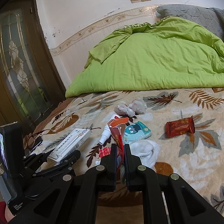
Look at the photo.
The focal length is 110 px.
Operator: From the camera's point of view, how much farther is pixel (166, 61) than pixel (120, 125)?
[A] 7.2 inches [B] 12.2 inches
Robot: [B]
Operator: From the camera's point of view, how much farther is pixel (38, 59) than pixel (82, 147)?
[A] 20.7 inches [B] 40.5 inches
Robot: [A]
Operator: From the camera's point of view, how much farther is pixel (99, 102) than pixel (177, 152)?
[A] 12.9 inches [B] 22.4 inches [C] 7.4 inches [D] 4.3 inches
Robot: [A]
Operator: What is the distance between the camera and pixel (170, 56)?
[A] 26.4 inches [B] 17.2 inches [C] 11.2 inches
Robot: [B]
